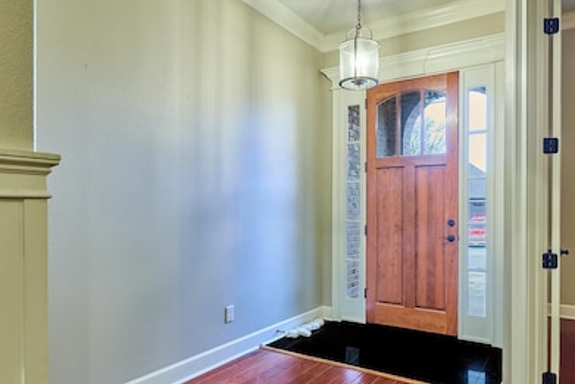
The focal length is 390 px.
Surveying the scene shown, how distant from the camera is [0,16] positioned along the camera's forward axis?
0.88m

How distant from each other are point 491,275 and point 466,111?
1.48 m

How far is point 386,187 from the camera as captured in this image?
3871 millimetres

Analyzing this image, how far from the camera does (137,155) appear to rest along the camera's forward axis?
8.09 feet

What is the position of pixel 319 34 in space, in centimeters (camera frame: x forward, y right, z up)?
(415, 35, 162)

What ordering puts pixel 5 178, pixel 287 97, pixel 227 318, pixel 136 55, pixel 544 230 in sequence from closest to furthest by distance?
pixel 5 178
pixel 544 230
pixel 136 55
pixel 227 318
pixel 287 97

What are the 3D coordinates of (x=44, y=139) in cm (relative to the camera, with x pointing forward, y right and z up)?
(205, -119, 25)

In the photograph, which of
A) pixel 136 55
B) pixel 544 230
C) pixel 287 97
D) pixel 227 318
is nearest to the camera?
pixel 544 230

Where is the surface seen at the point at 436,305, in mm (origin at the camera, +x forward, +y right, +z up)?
(3515, 1394, -1062)

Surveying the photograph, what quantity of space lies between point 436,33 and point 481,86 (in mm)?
678

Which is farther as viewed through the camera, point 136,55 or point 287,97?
point 287,97

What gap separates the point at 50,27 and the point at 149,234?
1.20 metres

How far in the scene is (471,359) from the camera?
9.53 feet

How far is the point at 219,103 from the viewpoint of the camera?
3022 millimetres

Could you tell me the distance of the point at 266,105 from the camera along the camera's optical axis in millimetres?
3481

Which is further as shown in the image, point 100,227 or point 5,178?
point 100,227

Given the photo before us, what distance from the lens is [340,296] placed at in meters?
4.04

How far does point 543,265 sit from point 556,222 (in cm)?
24

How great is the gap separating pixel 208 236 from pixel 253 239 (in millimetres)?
508

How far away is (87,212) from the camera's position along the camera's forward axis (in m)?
2.21

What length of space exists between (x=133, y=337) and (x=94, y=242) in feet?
2.07

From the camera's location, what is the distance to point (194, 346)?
9.02 feet

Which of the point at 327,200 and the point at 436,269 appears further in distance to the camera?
the point at 327,200
